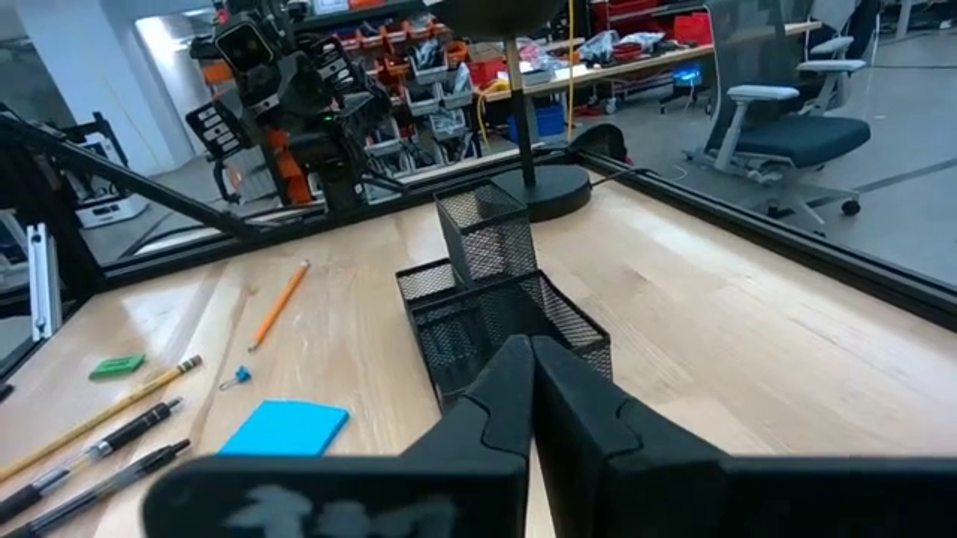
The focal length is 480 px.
Query: Would the tool's pointing direction hit within 20 mm of the organizer at (489,251)? Return JSON.
Result: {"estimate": false}
Query: Depth of the organizer at (489,251) from the viewer? Answer in mm. Return JSON.
Result: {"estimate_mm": 354}
